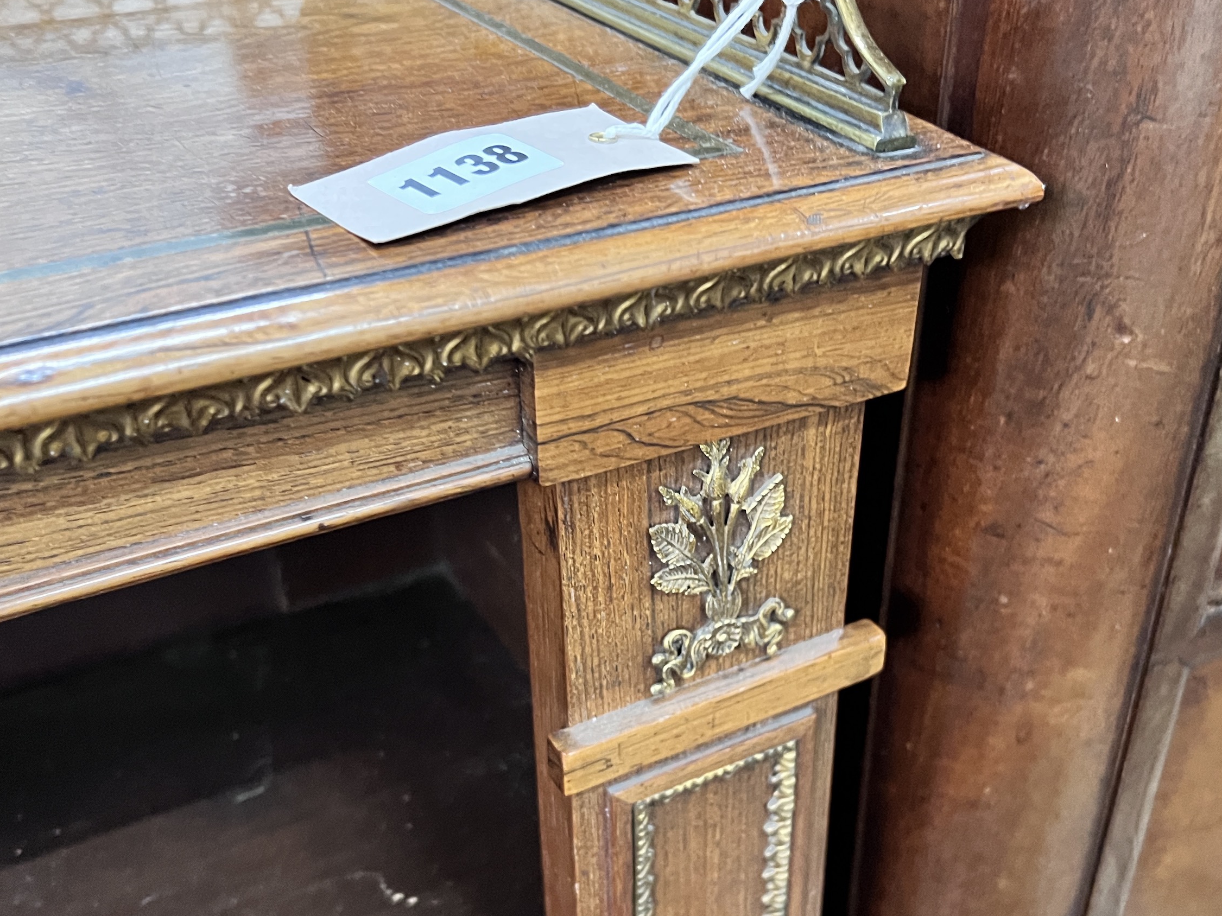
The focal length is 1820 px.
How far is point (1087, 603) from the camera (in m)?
0.50
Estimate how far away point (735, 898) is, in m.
0.54
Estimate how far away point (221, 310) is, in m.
0.36
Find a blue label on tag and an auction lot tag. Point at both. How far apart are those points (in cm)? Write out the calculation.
Blue label on tag: at (463, 173), depth ~ 40.8 cm
Auction lot tag: at (479, 171), depth ~ 40.9 cm
Difference across the image ~ 0.4 cm
Depth difference = 40.9 - 40.8 = 0.1 cm
Straight-line distance = sqrt(difference across the image**2 + depth difference**2) = sqrt(0.4**2 + 0.1**2) = 0.4 cm
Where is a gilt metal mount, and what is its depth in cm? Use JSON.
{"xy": [718, 561], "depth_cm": 46.7}
